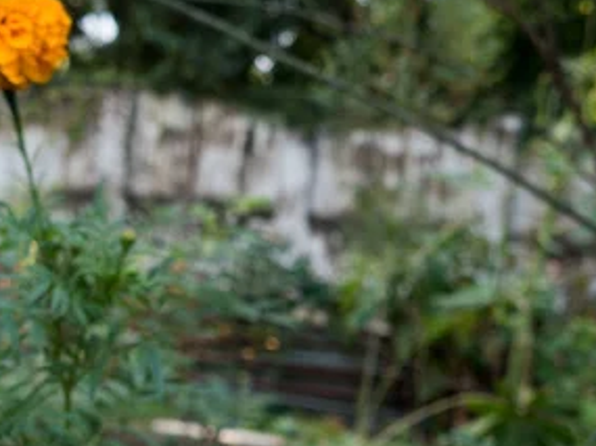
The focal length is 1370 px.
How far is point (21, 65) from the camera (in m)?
0.616
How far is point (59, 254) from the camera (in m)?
0.625
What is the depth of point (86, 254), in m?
0.614
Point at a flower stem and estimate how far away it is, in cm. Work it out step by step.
Location: (24, 149)
Edges: (9, 91), (40, 220)
Size in pixels = √((40 - 9)² + (220 - 91)²) = 133 px
Physical size ≈ 6.1 cm
Distance from the camera = focal length · physical size / size in pixels = 1370 · 6.1 / 133 = 62.8 cm
